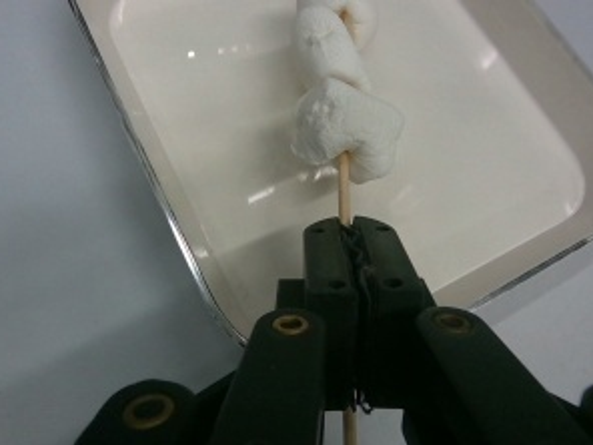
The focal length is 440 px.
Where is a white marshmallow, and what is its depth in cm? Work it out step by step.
Location: (349, 123)
Opposite edges: (297, 111), (395, 152)
Size in the image = sqrt((395 - 297)^2 + (152 - 111)^2) = 106 px
Real size ≈ 2.4 cm
Distance from the camera = focal length * real size / size in the image = 440 * 2.4 / 106 = 10.0 cm
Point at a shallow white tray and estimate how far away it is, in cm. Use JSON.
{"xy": [515, 181], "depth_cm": 15.0}
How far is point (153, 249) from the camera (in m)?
0.118
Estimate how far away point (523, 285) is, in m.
0.138
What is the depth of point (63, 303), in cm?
10.9
